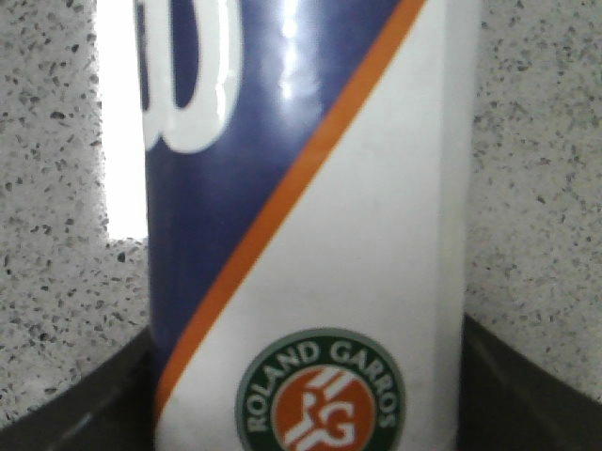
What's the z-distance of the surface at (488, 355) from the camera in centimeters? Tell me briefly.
8.6 centimetres.

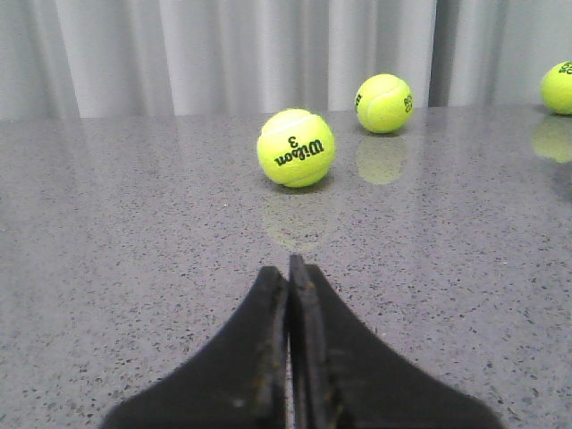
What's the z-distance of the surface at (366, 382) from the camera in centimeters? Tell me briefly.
6.7 centimetres.

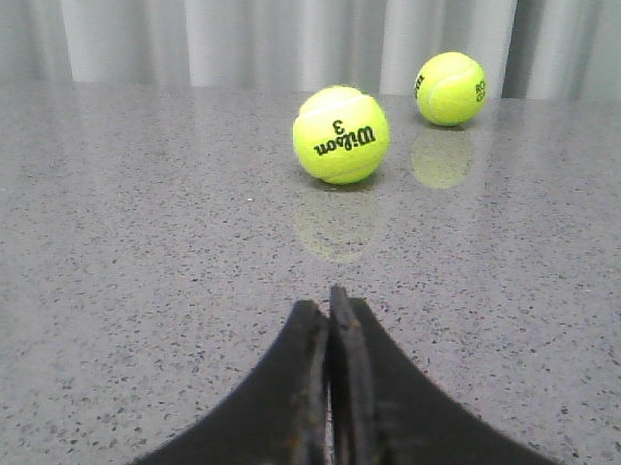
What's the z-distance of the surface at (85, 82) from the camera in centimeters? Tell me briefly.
64.2 centimetres.

